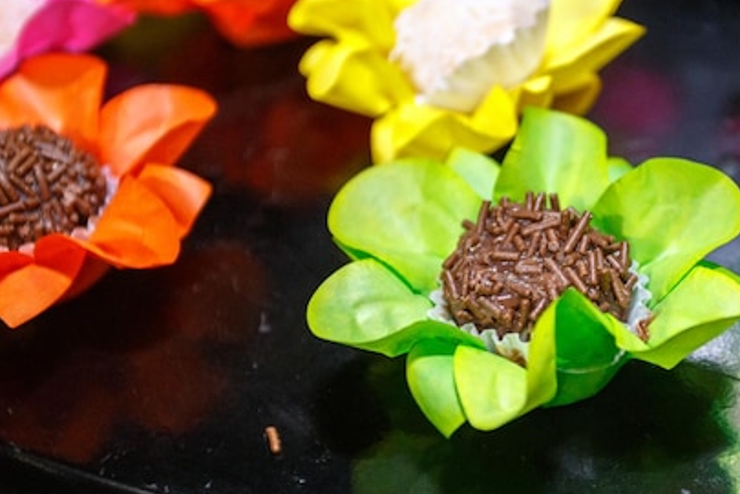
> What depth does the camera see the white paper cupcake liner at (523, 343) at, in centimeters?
32.1 cm.
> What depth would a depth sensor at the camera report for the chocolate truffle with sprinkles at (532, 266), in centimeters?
32.5 cm.
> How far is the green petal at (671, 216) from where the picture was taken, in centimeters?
33.3 cm.
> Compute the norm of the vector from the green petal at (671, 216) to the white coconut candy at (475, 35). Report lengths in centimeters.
6.2 cm.
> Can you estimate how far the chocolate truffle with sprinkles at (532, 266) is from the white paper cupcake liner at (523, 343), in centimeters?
1.3 cm.
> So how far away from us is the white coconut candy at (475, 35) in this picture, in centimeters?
37.1 cm.
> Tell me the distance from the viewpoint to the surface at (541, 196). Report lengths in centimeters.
33.9 cm.
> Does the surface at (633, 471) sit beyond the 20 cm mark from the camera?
Yes.
